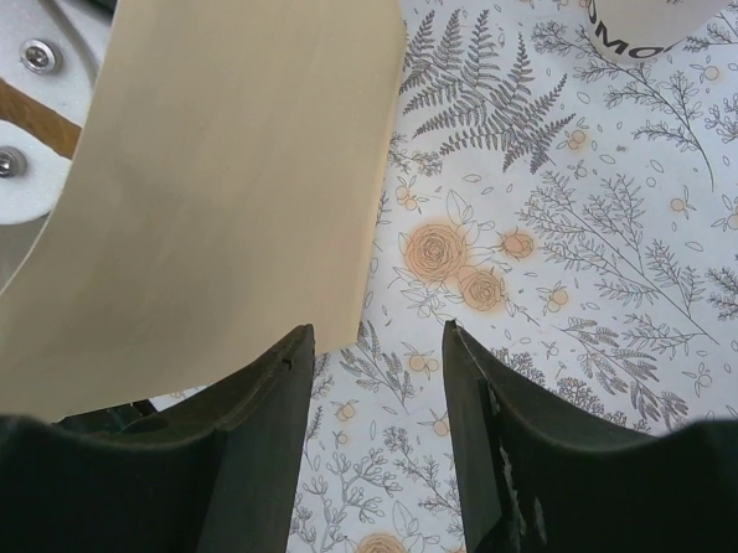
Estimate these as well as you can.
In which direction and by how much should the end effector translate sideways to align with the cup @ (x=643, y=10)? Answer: right 0.140 metres
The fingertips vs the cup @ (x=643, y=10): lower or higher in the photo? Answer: lower
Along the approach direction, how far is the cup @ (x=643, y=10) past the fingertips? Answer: 0.192 metres
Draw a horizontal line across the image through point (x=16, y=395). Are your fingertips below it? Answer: no
